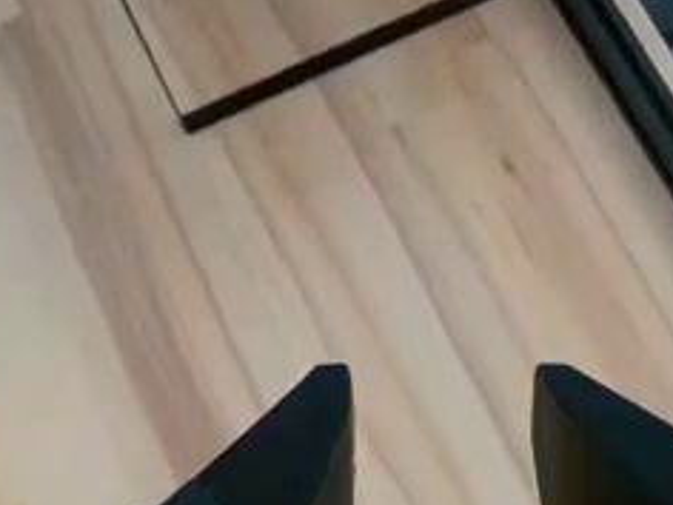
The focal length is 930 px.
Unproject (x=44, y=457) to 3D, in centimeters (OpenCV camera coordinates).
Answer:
(-13.5, 9.5, 43.3)

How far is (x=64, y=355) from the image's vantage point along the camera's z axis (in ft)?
1.459

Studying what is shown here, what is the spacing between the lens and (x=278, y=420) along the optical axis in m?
0.089

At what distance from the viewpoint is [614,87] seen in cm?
46.5

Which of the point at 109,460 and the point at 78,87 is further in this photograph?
the point at 78,87

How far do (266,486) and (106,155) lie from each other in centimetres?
41.5

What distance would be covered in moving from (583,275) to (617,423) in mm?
374

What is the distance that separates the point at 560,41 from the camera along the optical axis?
48.0cm

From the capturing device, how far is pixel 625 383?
0.436 metres

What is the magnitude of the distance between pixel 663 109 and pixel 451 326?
0.150 metres

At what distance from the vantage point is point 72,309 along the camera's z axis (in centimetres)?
45.0

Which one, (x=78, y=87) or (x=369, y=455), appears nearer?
(x=369, y=455)

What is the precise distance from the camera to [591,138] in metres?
0.466

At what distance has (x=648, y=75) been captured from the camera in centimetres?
45.4

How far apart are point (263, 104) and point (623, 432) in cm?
40.5

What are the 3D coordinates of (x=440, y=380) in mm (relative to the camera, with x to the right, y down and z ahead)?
(50, 61, 438)

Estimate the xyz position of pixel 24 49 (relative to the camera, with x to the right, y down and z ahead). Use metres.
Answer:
(-0.162, -0.105, 0.484)

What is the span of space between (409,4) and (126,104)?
0.156m

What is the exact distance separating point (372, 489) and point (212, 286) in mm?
122

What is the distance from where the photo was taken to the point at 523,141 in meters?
0.466

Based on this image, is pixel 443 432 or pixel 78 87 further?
pixel 78 87
